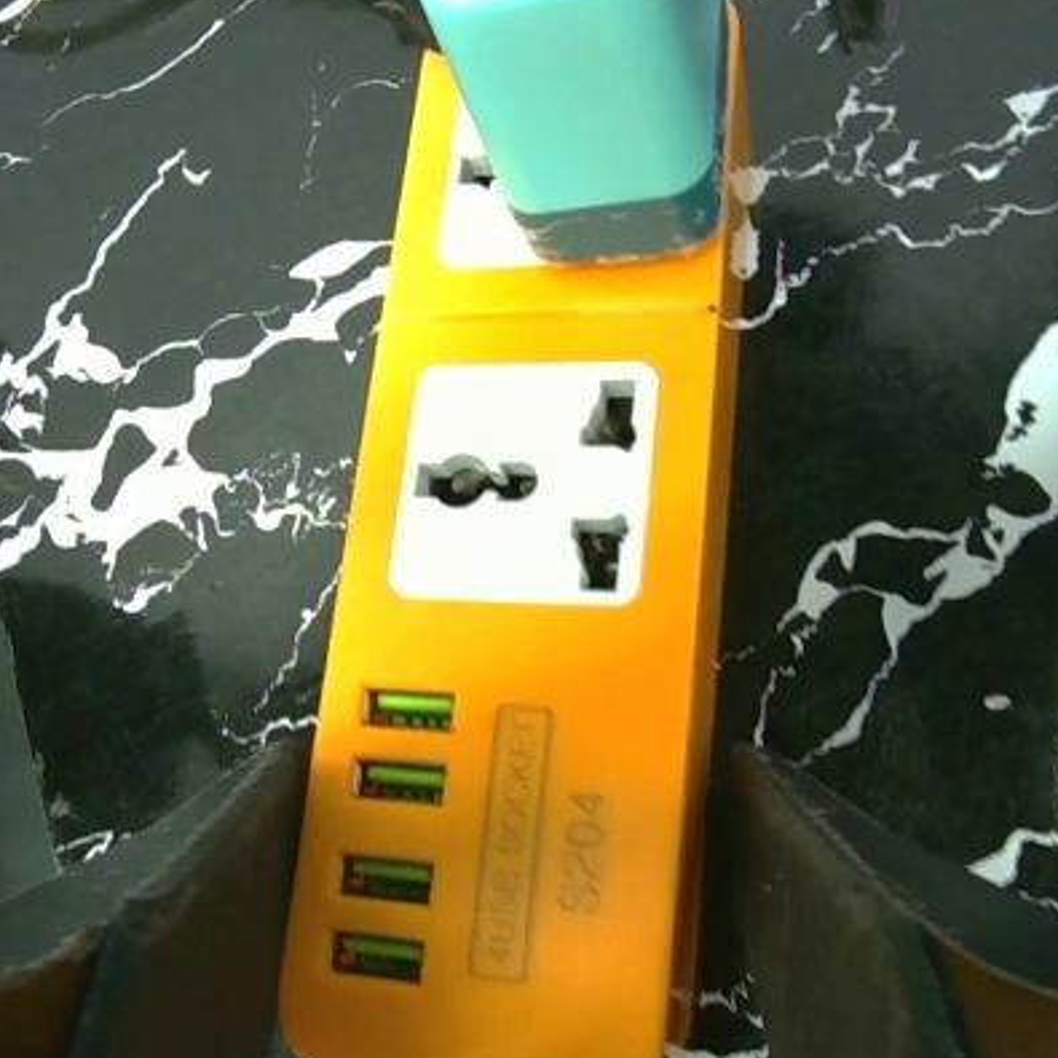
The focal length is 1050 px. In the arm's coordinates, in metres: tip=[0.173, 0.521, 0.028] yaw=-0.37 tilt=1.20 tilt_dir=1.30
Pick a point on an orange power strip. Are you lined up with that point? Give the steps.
Orange power strip: pixel (542, 652)
Spot straight below the gripper: (512, 772)
Gap right in the picture: about 0.008 m
Gap up in the picture: about 0.012 m
Picture right, in the arm's axes = (cos(yaw), sin(yaw)) = (cos(-0.37), sin(-0.37)) = (0.932, -0.362)
Picture up, in the arm's axes = (-sin(yaw), cos(yaw)) = (0.362, 0.932)
Move = gap right * picture right + gap up * picture up = 0.008 * (0.932, -0.362) + 0.012 * (0.362, 0.932) = (0.012, 0.008) m
Target = tip + move = (0.173, 0.521) + (0.012, 0.008) = (0.185, 0.529) m
Distance to move = sqrt(0.012^2 + 0.008^2) = 0.014 m
Lined up (within 0.02 m)? 0.014 < 0.02, so yes
